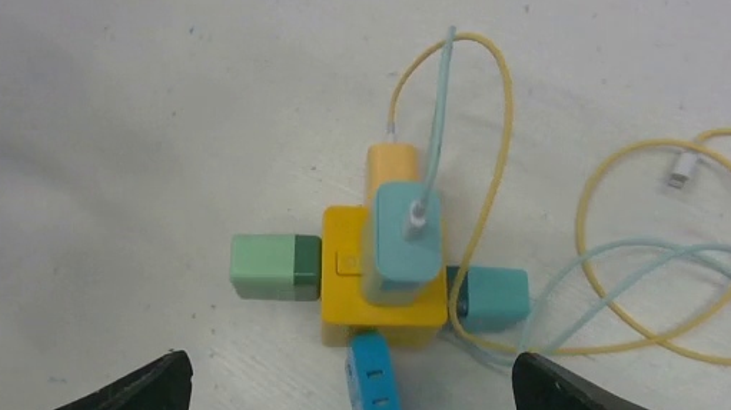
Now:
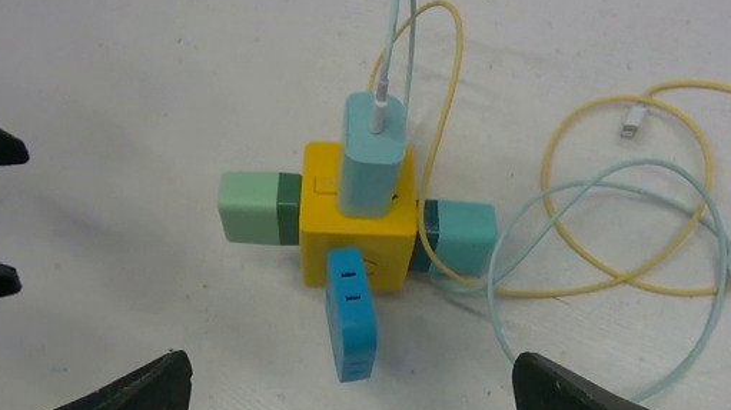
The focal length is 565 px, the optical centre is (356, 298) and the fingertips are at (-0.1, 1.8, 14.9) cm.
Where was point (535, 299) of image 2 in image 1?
[562, 355]
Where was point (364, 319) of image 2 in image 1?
out of view
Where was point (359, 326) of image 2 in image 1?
out of view
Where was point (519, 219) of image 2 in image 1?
[553, 282]
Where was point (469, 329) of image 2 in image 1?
[489, 384]
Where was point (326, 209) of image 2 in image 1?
[349, 295]
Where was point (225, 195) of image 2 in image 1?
[236, 263]
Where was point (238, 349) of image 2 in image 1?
[245, 381]
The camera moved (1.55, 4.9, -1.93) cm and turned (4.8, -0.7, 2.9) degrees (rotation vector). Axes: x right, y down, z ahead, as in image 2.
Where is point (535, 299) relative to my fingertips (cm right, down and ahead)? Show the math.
Match in image 1: (562, 355)
Lens distortion: small
Without the rotation = (562, 355) rotated by (-4.8, 0.7, -2.9) degrees = (576, 393)
Shift in y = 393 − 299 = 94 px
Pixels from centre = 393 − 298 = 95 px
Depth = (focal length × move down − pixels from centre × move ahead) ÷ shift = (565 × 4.9 − 95 × (-1.93)) ÷ 94 = (2768.5 − (-183.35)) ÷ 94 = 2951.85 ÷ 94 = 31.4 cm
Right of the camera = (x − centre x) × depth ÷ focal length = (535 − 356) × 31.4 ÷ 565 = 9.9 cm
Down from the camera = (y − centre y) × depth ÷ focal length = (299 − 298) × 31.4 ÷ 565 = 0.1 cm
Offset = (right, down, depth) − fingertips = (9.9, 0.1, 31.4) − (-0.1, 1.8, 14.9) = (10.0, -1.7, 16.5) cm
Between the fingers? no
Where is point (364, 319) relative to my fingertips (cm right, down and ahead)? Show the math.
Match in image 1: out of view, so can't triangulate
Estimated depth ≈ 25.7 cm
Right of the camera = (x − centre x) × depth ÷ focal length = (364 − 356) × 25.7 ÷ 565 = 0.4 cm
Down from the camera = (y − centre y) × depth ÷ focal length = (319 − 298) × 25.7 ÷ 565 = 1.0 cm
Offset = (right, down, depth) − fingertips = (0.4, 1.0, 25.7) − (-0.1, 1.8, 14.9) = (0.5, -0.8, 10.8) cm
Between the fingers? no
